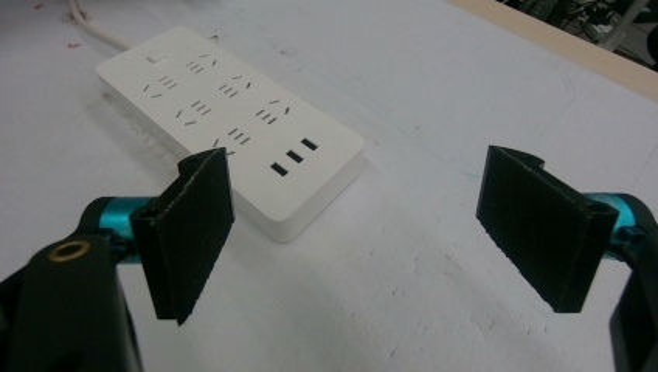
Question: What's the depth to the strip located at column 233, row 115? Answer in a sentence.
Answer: I'd estimate 9.4 in.

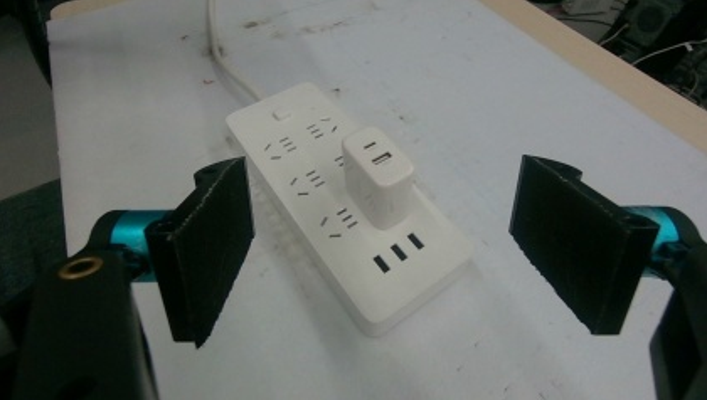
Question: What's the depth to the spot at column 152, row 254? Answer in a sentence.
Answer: I'd estimate 2.8 in.

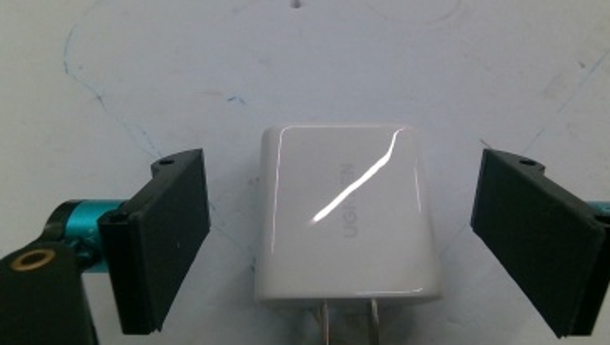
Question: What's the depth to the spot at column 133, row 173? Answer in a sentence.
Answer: I'd estimate 4.9 in.

